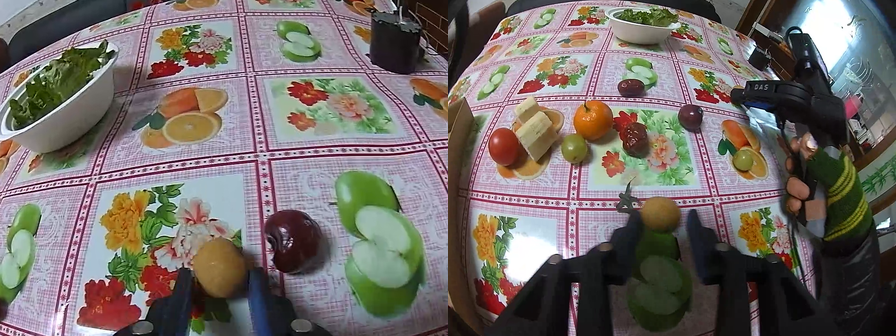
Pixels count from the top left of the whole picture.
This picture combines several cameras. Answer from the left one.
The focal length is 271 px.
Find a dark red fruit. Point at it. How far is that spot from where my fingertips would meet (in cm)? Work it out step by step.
Where the fingertips would meet: pixel (221, 281), depth: about 12.9 cm
Dark red fruit: pixel (293, 241), depth: about 11.5 cm
Ahead = object depth - fingertip depth = 11.5 - 12.9 = -1.4 cm
Right of the fingertips: about 3.2 cm
Down from the fingertips: about -2.2 cm
Straight-line distance = sqrt(ahead^2 + right^2 + down^2) = sqrt((-1.4)^2 + 3.2^2 + (-2.2)^2) = 4.1 cm
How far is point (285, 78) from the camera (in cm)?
22.8
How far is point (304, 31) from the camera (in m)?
0.263
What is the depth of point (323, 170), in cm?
15.8
